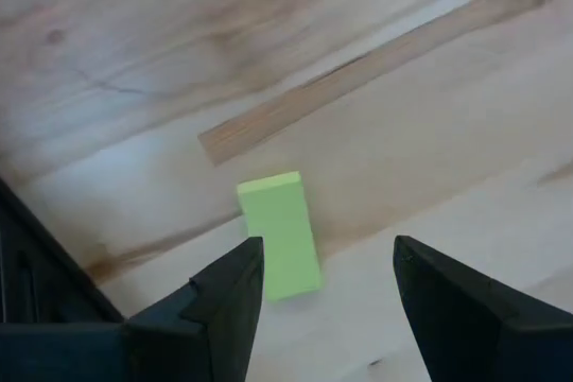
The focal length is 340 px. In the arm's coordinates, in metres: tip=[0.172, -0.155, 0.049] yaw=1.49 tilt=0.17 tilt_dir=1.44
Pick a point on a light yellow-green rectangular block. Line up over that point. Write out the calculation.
Light yellow-green rectangular block: at (280, 236)
Going straight down, the gripper lands at: (301, 189)
Offset right in the image ≈ -0.010 m
Offset up in the image ≈ -0.023 m
Image right, in the arm's axes = (cos(yaw), sin(yaw)) = (cos(1.49), sin(1.49)) = (0.081, 0.997)
Image up, in the arm's axes = (-sin(yaw), cos(yaw)) = (-0.997, 0.081)
Move = offset right * image right + offset up * image up = -0.010 * (0.081, 0.997) + (-0.023) * (-0.997, 0.081) = (0.022, -0.012) m
New position = tip + move = (0.172, -0.155) + (0.022, -0.012) = (0.194, -0.167) m
Distance to move = sqrt(0.022^2 + (-0.012)^2) = 0.025 m
Lined up already (within 0.02 m)? 0.025 >= 0.02, so no
